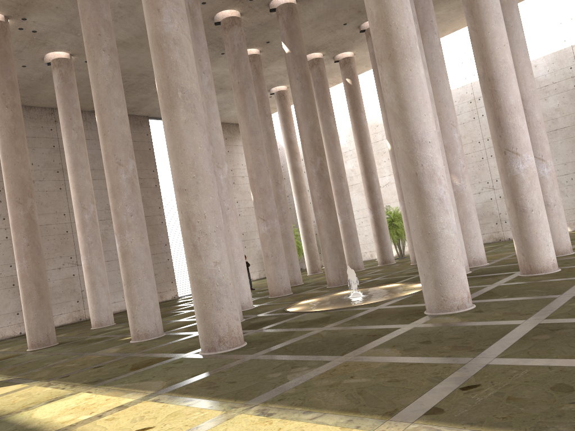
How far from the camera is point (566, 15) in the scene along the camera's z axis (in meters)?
22.4

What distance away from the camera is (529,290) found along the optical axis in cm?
928

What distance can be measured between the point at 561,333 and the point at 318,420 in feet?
10.9

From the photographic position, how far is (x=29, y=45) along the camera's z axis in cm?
1797

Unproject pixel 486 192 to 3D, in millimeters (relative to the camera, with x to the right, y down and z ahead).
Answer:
(10123, -1185, 25323)

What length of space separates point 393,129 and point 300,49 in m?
9.98

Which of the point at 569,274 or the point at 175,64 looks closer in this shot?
the point at 175,64

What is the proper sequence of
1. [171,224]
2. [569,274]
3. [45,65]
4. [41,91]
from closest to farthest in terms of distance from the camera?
[569,274] < [45,65] < [41,91] < [171,224]

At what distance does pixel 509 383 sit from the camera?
458 centimetres

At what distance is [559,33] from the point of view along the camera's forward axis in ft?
74.2

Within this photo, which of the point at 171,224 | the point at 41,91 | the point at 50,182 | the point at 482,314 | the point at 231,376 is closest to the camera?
the point at 231,376

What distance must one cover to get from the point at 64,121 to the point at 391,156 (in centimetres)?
1306

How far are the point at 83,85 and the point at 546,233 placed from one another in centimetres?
1975

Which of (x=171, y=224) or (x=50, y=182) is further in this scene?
(x=171, y=224)

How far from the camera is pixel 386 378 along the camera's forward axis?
5.43 m

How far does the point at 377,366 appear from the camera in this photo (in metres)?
5.97

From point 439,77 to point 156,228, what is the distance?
694 inches

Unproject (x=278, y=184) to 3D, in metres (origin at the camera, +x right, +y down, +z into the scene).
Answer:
(-0.38, -1.35, 21.53)

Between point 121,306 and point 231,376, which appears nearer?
point 231,376

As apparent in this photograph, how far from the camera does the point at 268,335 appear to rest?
9.64 metres

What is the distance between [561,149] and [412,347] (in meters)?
20.2

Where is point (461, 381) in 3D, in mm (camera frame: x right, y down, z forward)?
(1705, 1623, 4871)

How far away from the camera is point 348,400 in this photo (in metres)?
4.91
